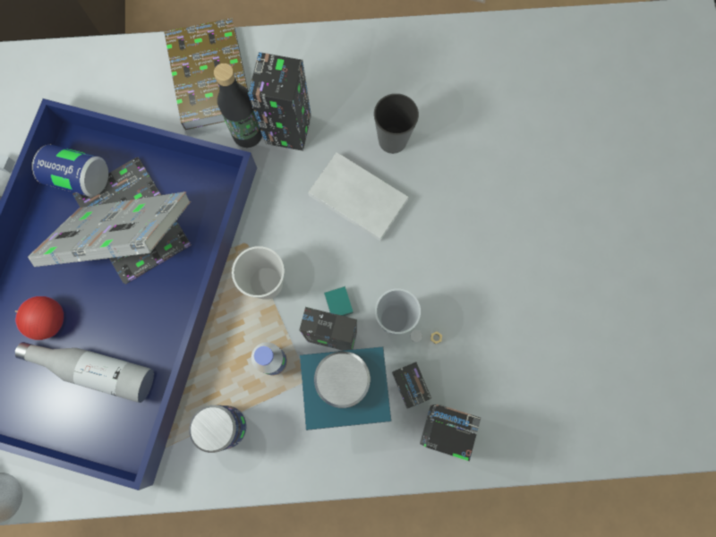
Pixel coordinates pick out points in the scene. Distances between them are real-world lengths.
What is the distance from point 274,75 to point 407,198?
1.076 feet

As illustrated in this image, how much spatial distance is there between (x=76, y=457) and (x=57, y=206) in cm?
46.2

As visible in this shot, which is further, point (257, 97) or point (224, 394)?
point (224, 394)

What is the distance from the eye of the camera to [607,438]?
3.665ft

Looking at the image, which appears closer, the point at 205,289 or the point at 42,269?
the point at 205,289

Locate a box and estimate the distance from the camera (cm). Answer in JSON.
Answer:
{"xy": [450, 431], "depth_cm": 100.5}

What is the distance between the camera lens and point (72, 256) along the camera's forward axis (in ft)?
3.420

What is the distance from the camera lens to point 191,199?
1.207 metres

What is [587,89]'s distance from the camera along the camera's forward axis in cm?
126.1

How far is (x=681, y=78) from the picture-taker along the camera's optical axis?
126.6cm

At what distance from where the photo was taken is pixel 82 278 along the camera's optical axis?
117.3cm

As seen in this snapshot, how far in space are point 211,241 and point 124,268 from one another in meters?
0.163

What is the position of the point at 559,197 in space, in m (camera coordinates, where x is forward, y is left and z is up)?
(1.212, -0.383, 0.135)

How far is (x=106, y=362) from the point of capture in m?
1.088

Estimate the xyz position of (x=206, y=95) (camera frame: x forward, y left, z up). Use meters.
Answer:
(1.221, 0.290, 0.331)

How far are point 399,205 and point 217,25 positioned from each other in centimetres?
50.7

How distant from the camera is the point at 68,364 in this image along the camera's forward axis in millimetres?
1080

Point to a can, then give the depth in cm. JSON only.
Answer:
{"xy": [70, 170], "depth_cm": 112.9}

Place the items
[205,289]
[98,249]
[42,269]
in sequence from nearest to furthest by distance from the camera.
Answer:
1. [98,249]
2. [205,289]
3. [42,269]
